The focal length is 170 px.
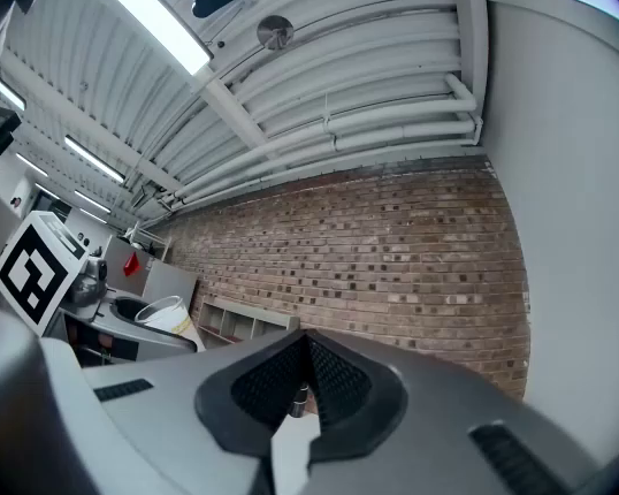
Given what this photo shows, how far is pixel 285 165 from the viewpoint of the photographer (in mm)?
1493

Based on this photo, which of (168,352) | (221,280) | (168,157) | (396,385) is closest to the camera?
(396,385)

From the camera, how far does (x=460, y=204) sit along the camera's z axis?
90.6 centimetres

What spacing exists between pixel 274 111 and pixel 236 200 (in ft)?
3.55

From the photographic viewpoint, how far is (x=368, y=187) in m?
1.25

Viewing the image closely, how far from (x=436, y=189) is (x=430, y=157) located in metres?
0.33

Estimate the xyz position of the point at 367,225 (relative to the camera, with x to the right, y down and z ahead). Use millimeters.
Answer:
(391, -151, 1138)

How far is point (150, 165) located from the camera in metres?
1.74

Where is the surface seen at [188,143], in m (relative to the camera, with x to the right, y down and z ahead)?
(-1.453, -1.254, 1.647)

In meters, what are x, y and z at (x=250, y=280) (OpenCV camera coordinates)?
(-0.487, 0.271, 1.377)

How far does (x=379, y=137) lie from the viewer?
1.03 meters

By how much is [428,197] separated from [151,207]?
412.6cm

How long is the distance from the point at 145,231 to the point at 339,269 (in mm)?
2862

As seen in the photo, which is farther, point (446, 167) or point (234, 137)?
point (234, 137)

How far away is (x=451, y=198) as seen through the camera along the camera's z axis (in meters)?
0.94

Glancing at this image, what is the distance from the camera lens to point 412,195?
3.534 ft

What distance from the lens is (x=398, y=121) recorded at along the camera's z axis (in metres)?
0.95

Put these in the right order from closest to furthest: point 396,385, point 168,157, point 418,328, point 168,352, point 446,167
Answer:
point 396,385 → point 168,352 → point 418,328 → point 446,167 → point 168,157

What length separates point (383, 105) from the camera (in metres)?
1.10

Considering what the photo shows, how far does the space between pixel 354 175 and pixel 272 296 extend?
3.782ft

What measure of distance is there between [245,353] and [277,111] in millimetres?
1758

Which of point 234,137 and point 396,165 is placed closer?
point 396,165

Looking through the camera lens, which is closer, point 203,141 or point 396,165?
point 396,165
